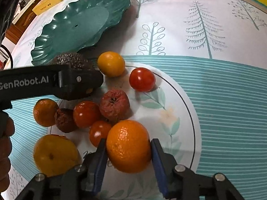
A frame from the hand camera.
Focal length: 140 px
Which sits in front relative to the camera, the orange at [128, 146] or the wrinkled red fruit at [114, 105]? The orange
Tell me the width of the wrinkled red fruit at [114, 105] in the real world. Answer in cm. Roughly 3.2 centimetres
